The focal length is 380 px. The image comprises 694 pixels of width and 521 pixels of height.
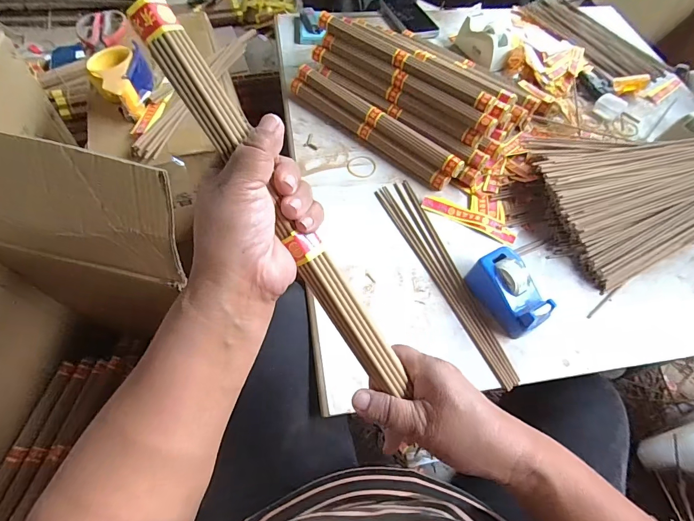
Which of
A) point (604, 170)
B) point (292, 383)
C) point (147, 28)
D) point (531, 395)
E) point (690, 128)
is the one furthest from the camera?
point (690, 128)

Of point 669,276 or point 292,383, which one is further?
point 669,276

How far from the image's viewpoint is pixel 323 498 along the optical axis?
13.39 inches

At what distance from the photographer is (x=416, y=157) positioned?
1.880 ft

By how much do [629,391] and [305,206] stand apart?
0.95 metres

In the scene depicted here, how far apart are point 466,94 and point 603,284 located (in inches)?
12.67

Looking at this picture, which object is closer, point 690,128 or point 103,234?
point 103,234

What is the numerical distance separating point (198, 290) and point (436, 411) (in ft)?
0.56

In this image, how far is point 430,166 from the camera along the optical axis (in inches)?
22.14

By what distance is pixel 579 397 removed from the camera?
45.5 cm

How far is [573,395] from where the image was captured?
45.7 cm

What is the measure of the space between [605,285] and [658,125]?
0.39 meters

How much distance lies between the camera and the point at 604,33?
813 mm

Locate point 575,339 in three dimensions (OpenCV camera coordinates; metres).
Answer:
(0.281, 0.097, 0.461)

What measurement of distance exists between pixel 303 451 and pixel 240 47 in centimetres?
74.2

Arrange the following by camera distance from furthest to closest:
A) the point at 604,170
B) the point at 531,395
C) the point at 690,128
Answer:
1. the point at 690,128
2. the point at 604,170
3. the point at 531,395

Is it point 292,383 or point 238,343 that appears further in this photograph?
point 292,383

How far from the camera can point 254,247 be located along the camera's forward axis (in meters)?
0.22

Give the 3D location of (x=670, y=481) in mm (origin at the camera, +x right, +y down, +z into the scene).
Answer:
(496, 338, 576)

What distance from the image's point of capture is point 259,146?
0.711 feet

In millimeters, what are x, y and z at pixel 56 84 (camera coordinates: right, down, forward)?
(-734, -445, 949)

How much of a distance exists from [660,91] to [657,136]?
0.16 metres

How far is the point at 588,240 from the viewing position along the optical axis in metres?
0.50
